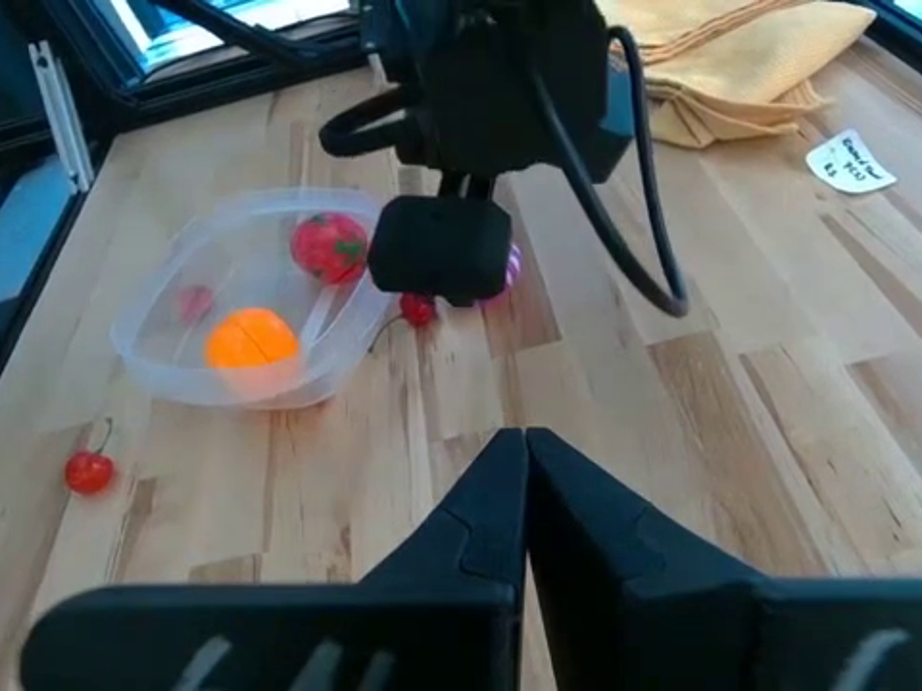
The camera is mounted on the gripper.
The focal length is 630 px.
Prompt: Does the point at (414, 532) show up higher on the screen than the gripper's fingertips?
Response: no

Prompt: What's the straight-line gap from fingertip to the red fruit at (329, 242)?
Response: 13.4 inches

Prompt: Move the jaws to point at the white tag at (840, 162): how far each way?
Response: 9.5 inches right, then 1.0 inches up

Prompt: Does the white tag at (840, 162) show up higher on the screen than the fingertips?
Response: yes

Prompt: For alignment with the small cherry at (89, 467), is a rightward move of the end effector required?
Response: no

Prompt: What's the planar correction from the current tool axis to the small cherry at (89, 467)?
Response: 9.2 inches left, then 5.4 inches down

